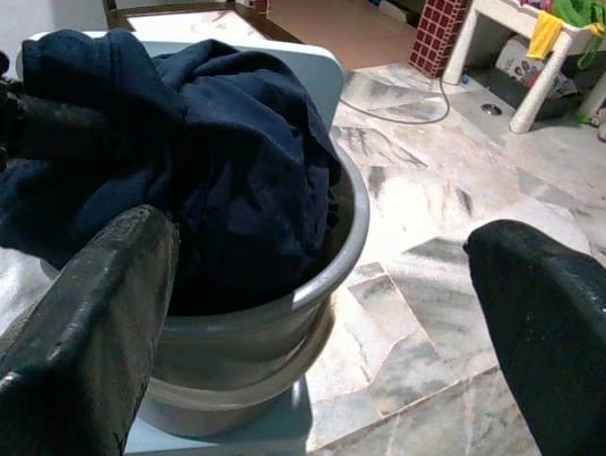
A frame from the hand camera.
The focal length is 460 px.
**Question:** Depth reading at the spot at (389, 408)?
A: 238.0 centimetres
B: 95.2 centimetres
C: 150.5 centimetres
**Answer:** B

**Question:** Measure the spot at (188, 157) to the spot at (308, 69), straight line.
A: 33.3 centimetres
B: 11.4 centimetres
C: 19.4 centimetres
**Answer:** A

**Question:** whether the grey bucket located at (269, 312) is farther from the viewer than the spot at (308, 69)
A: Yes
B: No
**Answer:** B

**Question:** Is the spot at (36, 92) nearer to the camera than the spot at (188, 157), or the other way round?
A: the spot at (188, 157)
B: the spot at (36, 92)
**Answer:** B

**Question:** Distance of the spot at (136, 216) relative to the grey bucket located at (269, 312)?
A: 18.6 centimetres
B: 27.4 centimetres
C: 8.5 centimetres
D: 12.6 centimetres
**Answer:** B

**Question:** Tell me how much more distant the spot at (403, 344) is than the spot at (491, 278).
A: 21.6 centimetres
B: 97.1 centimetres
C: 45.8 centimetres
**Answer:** B

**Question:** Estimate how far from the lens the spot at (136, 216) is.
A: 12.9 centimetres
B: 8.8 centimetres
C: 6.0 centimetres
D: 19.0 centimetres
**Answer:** B

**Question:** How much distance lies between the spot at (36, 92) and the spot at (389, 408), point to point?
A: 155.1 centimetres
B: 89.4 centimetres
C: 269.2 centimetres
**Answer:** B

